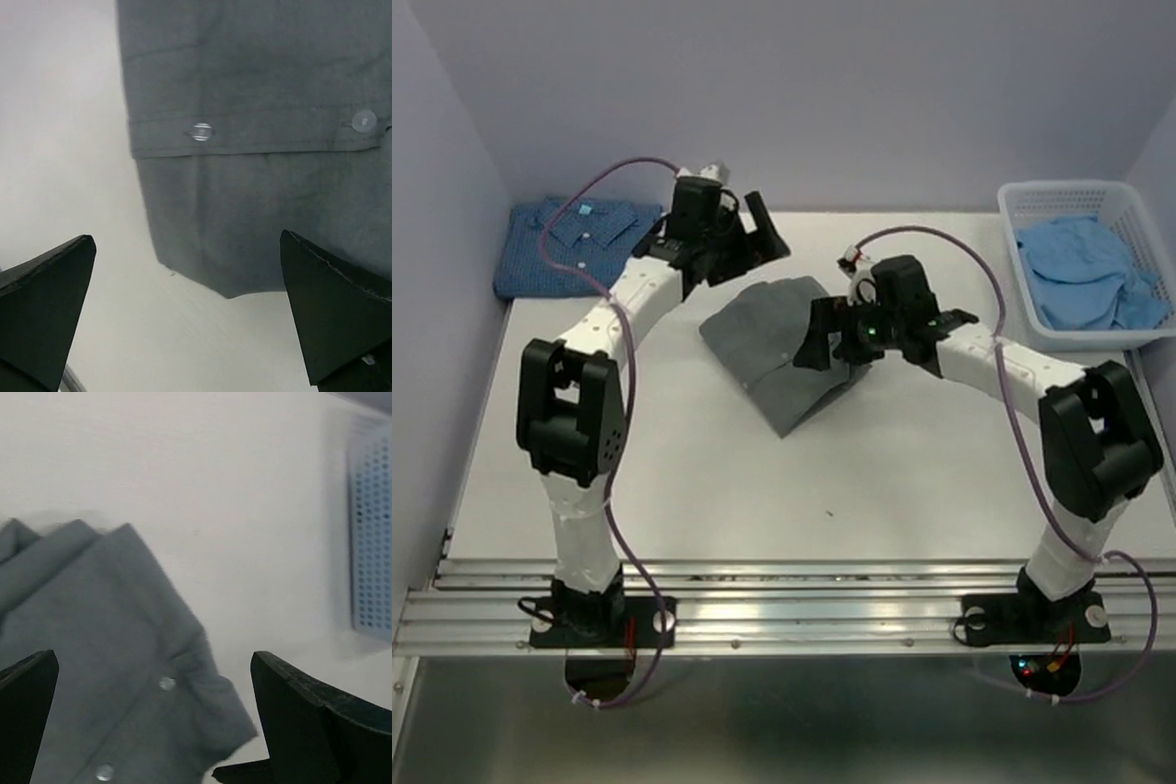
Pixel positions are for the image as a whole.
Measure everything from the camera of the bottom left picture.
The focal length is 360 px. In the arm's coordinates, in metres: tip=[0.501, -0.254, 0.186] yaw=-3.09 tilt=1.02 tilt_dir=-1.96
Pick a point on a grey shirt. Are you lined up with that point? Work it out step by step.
Grey shirt: pixel (82, 631)
Going straight down, the gripper lands at: (49, 638)
Offset right in the image ≈ 0.026 m
Offset up in the image ≈ 0.005 m
Image right, in the arm's axes = (cos(yaw), sin(yaw)) = (cos(-3.09), sin(-3.09)) = (-0.999, -0.052)
Image up, in the arm's axes = (-sin(yaw), cos(yaw)) = (0.052, -0.999)
Move = offset right × image right + offset up × image up = 0.026 × (-0.999, -0.052) + 0.005 × (0.052, -0.999) = (-0.026, -0.006) m
New position = tip + move = (0.501, -0.254) + (-0.026, -0.006) = (0.475, -0.260) m
Distance to move = √((-0.026)² + (-0.006)²) = 0.027 m
Lined up (within 0.02 m)? 0.027 ≥ 0.02, so no
